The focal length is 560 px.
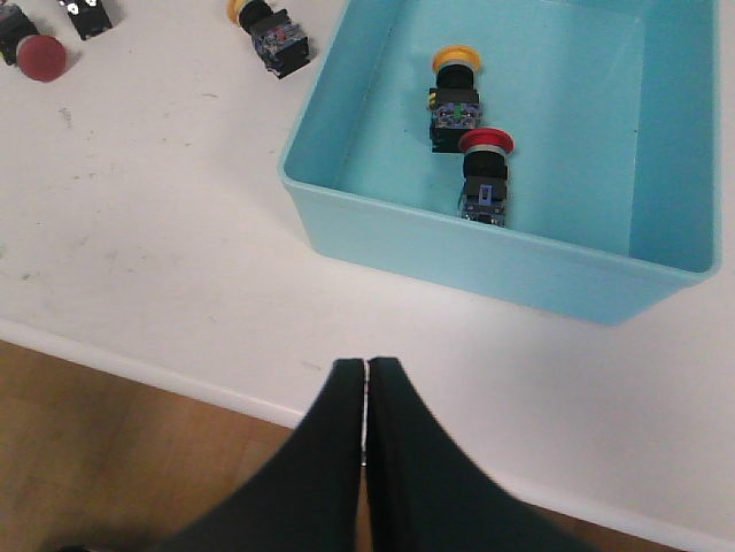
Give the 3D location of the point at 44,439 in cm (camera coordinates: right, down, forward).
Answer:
(-57.0, 31.5, 101.8)

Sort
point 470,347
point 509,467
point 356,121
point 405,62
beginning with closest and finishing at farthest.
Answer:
point 509,467, point 470,347, point 356,121, point 405,62

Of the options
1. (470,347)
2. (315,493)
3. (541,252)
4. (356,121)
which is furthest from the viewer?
(356,121)

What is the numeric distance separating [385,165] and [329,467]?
1.234 ft

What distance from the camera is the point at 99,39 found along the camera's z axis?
1.595 feet

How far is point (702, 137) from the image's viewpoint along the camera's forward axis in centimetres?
34.0

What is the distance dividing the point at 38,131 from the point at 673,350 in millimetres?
493

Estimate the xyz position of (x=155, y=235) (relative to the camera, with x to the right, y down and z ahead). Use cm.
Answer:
(-15.1, -2.0, 41.2)

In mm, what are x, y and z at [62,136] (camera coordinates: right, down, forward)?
(-235, -99, 446)

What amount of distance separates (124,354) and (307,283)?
0.13 metres

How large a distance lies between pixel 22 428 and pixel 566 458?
101.5 centimetres

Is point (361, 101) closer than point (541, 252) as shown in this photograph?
No

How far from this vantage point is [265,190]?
16.90 inches

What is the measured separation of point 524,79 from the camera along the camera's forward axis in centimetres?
47.0

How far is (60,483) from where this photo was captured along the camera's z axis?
3.238ft

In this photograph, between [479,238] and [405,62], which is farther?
[405,62]

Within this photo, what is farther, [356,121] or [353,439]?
[356,121]

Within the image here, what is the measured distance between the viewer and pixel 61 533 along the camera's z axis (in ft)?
3.13

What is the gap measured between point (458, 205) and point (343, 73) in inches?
4.83

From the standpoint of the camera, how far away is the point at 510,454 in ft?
1.16

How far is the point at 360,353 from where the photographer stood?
37.9cm

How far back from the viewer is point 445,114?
41.7 cm

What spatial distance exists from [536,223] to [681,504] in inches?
7.79
